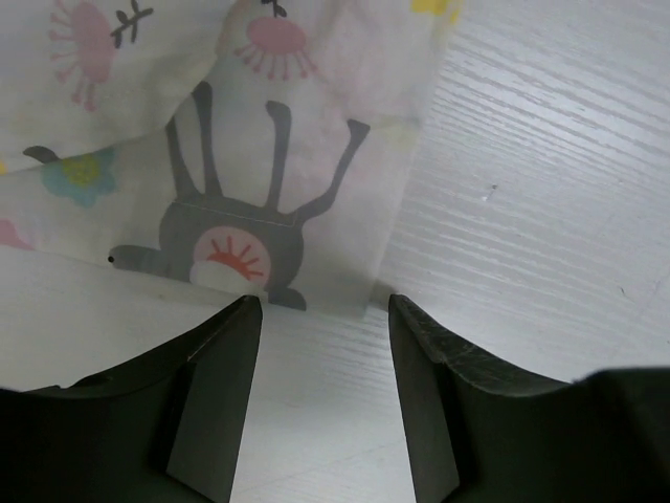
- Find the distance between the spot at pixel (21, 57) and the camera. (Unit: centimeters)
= 12.4
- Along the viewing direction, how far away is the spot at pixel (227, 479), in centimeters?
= 10.6
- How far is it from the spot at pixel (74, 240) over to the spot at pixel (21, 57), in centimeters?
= 5.8
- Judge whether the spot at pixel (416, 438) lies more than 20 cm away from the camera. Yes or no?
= No.
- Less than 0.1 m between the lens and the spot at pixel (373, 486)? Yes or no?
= No.
